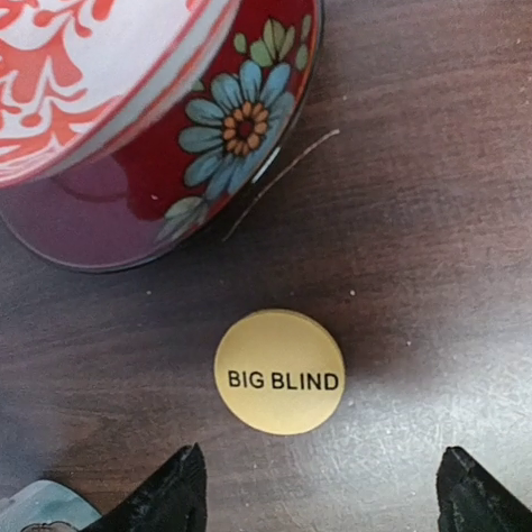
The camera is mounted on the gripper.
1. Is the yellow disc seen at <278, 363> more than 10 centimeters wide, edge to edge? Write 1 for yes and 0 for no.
0
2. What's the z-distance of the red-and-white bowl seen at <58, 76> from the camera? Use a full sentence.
The range from the camera to the red-and-white bowl seen at <58, 76> is 10 centimeters.
